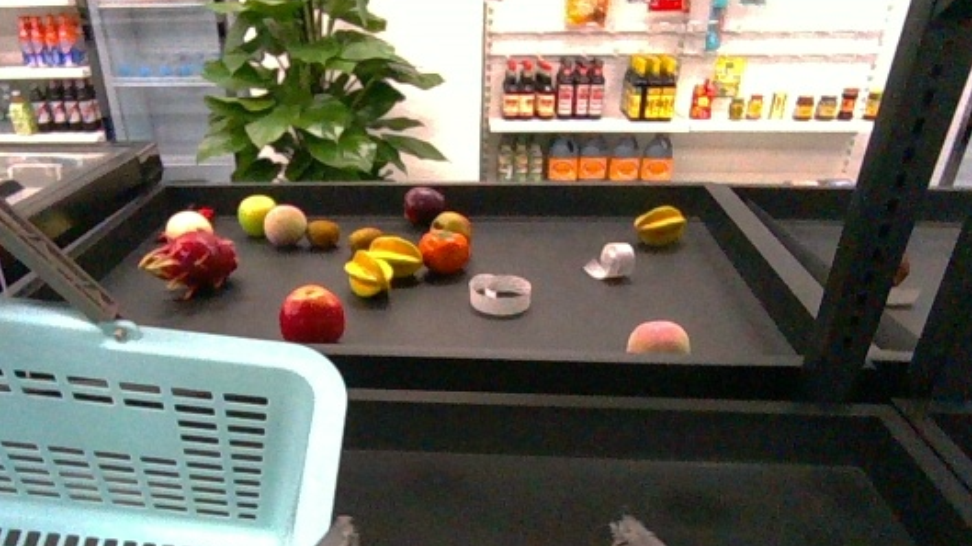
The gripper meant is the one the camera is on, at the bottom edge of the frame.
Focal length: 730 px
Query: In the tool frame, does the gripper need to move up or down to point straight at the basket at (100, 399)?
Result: It's down.
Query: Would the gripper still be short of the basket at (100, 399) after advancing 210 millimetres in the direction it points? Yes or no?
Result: Yes
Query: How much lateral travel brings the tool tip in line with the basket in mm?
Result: Around 188 millimetres to the left.
